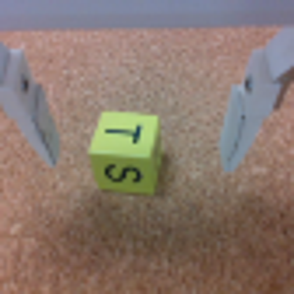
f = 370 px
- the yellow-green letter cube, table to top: 3.4 cm
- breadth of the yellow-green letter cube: 3.8 cm
